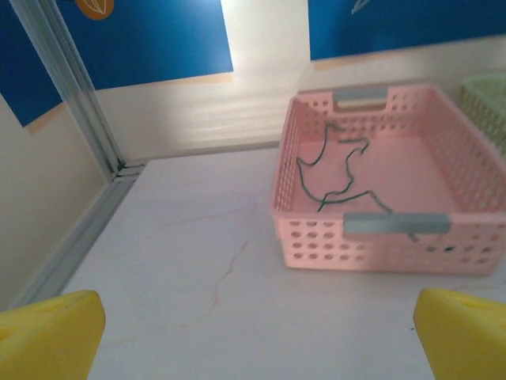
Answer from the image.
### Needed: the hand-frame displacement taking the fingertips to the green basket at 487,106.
For the jaws to reach the green basket at 487,106, they need to travel 0.284 metres right, 0.000 metres up and 0.318 metres forward.

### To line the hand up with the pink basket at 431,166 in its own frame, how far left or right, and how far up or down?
The sideways and vertical offset from the gripper's axis to the pink basket at 431,166 is 0.238 metres right and 0.082 metres down.

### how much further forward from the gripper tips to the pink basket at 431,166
Only counting the approach direction, the pink basket at 431,166 is forward of the fingertip plane by 0.325 metres.

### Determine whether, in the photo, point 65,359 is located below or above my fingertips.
Point 65,359 appears below the fingertips in the photo.

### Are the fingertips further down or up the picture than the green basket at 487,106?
The fingertips are further down in the picture.

